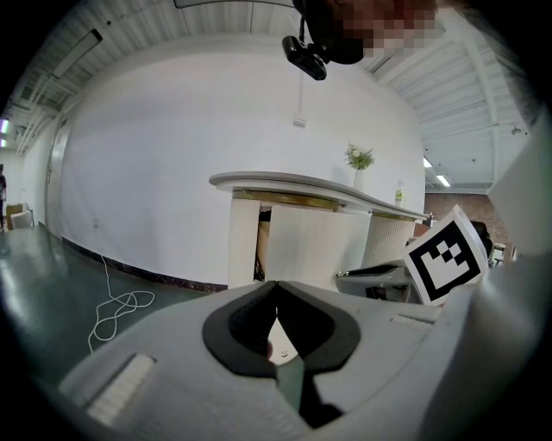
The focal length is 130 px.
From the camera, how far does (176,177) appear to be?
28.32 inches

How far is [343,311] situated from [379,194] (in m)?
1.353

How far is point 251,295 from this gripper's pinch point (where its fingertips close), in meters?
0.036

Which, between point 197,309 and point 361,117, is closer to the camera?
point 197,309

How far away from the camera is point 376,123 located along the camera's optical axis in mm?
930

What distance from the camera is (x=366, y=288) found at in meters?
0.137

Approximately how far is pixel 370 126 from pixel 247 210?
143.1cm

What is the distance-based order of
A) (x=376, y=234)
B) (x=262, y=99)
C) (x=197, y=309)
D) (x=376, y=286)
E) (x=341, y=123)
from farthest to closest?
(x=341, y=123) → (x=262, y=99) → (x=376, y=234) → (x=376, y=286) → (x=197, y=309)

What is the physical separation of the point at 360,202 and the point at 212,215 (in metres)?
0.799

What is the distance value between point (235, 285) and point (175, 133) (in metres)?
1.032

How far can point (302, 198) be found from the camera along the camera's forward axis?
1.006ft

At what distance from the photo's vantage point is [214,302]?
0.232 feet

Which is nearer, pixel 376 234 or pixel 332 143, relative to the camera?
pixel 376 234

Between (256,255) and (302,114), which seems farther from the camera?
(302,114)

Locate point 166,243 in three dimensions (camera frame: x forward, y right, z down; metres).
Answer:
(0.755, -0.768, 0.160)

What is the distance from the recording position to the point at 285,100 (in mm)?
772

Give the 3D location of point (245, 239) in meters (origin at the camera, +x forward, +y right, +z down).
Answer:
(0.352, -0.085, 0.051)

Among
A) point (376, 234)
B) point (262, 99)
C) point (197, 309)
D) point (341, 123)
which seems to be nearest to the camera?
point (197, 309)

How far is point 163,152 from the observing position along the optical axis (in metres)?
0.674

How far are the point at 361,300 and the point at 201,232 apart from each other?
2.984 ft

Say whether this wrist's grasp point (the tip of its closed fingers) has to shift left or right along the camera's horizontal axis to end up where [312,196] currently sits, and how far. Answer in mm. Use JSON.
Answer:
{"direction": "right", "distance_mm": 77}

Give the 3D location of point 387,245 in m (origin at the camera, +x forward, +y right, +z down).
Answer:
(0.610, 0.639, 0.141)

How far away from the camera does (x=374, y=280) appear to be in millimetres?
131

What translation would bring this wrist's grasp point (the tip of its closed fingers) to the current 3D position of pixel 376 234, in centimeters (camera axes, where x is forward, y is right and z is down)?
(55.7, 59.1, 3.1)

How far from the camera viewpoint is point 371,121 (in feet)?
3.008

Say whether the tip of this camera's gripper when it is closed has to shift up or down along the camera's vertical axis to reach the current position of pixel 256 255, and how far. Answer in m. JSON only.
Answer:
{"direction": "down", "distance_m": 0.042}

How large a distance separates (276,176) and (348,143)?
1.063 metres
